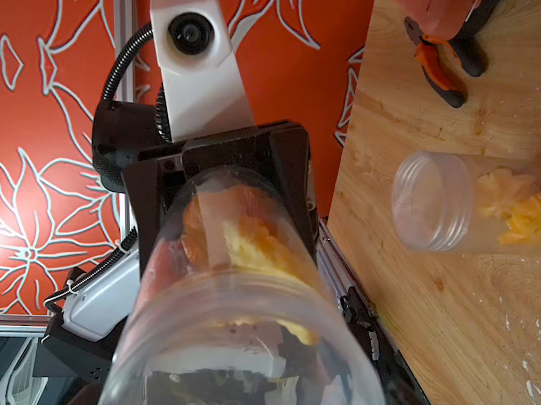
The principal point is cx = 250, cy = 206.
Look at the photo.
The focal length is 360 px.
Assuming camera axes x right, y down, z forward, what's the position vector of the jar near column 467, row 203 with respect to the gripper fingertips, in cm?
(13.5, -4.8, 12.4)
